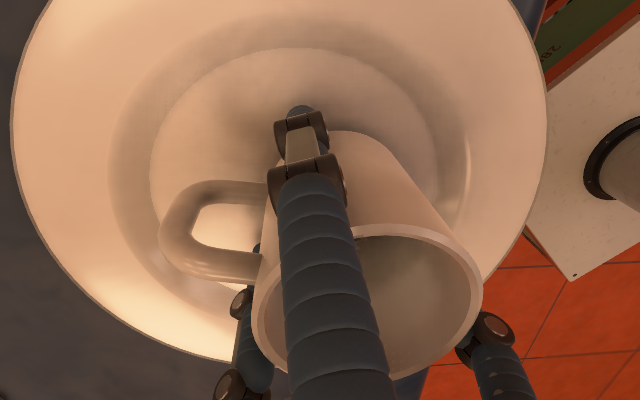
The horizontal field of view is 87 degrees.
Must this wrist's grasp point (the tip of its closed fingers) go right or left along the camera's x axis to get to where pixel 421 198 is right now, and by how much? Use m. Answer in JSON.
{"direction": "right", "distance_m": 0.032}

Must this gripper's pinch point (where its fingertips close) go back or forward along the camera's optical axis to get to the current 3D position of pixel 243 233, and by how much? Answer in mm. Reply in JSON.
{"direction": "forward", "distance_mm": 23}

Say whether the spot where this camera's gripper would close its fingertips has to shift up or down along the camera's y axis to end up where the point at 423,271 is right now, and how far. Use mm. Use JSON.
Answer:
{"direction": "down", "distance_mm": 24}

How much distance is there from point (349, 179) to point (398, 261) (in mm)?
67

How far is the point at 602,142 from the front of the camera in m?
0.689

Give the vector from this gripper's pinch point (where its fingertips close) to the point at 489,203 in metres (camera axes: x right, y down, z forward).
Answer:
(0.091, -0.005, 0.013)

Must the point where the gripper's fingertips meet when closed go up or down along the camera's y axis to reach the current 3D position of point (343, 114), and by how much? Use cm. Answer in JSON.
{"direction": "up", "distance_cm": 4.9}

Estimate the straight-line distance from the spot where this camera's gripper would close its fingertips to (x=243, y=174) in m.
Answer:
0.048

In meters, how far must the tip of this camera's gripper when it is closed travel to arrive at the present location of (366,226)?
0.085

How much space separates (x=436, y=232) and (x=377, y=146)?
68 mm

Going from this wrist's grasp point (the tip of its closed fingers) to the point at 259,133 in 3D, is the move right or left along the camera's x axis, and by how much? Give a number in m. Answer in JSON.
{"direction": "left", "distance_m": 0.033}

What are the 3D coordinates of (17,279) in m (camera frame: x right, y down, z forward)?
(-0.184, 0.048, 0.206)

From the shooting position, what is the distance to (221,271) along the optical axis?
10.8 cm

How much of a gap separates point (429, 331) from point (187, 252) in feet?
0.308

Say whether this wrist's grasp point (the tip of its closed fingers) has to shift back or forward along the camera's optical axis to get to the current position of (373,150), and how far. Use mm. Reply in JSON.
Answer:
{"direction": "back", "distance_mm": 31}

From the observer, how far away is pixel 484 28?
0.141 m

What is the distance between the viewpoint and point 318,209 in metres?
0.069

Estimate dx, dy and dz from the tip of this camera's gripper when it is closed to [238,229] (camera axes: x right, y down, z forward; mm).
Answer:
(-51, 10, 21)

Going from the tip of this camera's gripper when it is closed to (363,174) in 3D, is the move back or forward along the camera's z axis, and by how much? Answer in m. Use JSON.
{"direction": "back", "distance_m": 0.057}

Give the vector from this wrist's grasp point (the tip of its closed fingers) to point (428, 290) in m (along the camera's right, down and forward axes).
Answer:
(0.041, 0.031, -0.036)
